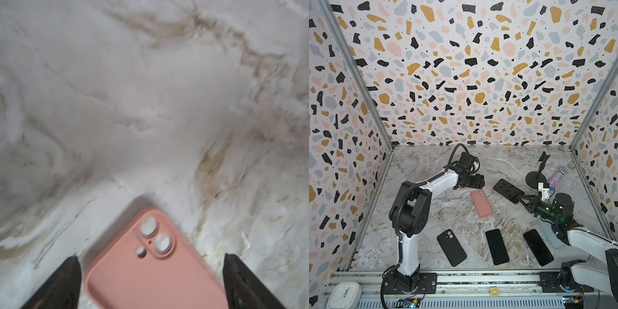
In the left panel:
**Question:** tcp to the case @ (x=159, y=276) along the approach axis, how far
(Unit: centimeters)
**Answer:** 4.5

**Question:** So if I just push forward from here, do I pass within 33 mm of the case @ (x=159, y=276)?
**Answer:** no

